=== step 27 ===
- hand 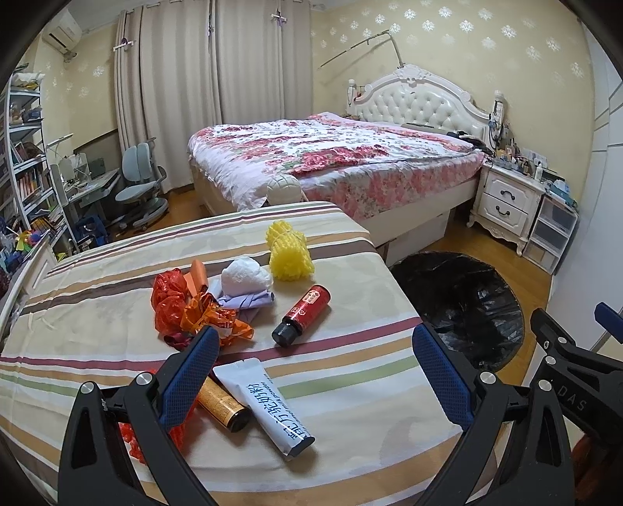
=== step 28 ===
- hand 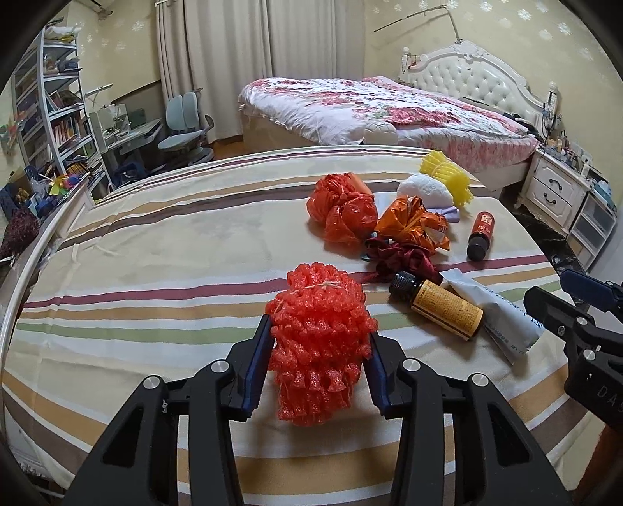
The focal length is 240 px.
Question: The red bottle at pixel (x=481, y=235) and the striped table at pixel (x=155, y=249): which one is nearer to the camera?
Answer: The red bottle.

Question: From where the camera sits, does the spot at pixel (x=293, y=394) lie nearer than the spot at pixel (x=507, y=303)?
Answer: Yes.

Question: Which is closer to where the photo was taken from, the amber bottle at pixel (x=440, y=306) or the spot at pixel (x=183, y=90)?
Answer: The amber bottle at pixel (x=440, y=306).

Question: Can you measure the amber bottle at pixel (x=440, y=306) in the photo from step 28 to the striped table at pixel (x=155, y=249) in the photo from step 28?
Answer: 27.4cm.

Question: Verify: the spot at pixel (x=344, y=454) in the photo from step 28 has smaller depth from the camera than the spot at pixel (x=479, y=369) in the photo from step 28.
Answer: Yes.

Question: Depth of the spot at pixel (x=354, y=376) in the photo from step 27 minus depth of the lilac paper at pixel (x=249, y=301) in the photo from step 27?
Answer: -4.4cm.

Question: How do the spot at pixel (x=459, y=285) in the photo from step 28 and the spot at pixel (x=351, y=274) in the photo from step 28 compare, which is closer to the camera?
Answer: The spot at pixel (x=459, y=285) in the photo from step 28.

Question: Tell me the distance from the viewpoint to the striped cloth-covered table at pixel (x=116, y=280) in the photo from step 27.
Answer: 28.9cm.

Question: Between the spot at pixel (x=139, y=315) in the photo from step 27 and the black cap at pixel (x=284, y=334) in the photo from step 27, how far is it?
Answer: 19.7cm.

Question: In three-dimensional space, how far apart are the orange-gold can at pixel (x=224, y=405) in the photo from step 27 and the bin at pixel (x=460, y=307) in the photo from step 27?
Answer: 48.2cm.

